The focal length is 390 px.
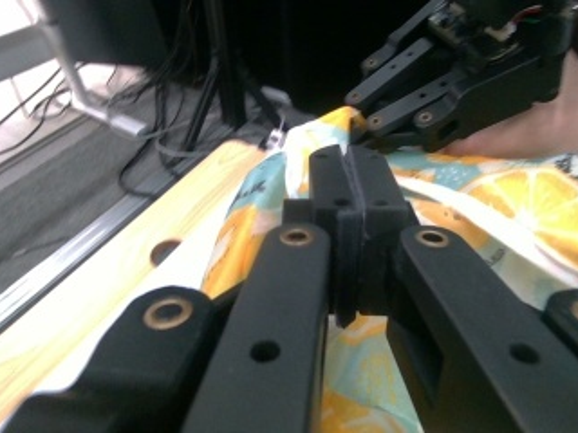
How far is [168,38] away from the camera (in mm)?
1788

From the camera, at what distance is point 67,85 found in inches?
77.14

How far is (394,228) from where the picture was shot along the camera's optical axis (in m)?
0.089

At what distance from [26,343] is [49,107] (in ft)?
5.746

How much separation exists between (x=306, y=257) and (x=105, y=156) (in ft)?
5.802

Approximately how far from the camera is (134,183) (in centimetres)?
155.0

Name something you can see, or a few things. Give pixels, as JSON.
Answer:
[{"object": "fabric", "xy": [557, 211]}]

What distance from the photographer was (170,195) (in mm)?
626

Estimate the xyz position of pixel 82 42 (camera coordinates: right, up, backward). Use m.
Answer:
(-0.922, 0.781, -1.799)

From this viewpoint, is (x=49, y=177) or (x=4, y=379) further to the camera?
(x=49, y=177)

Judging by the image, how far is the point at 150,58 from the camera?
185.8 centimetres

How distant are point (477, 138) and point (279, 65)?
162.3cm

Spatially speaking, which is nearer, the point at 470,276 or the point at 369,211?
the point at 470,276

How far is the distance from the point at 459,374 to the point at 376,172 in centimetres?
6.3

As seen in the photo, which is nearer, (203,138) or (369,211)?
(369,211)

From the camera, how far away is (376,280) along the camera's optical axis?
0.092 meters

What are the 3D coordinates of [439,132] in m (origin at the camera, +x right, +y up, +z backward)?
(0.069, 0.038, -0.173)

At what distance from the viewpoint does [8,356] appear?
45.3 cm
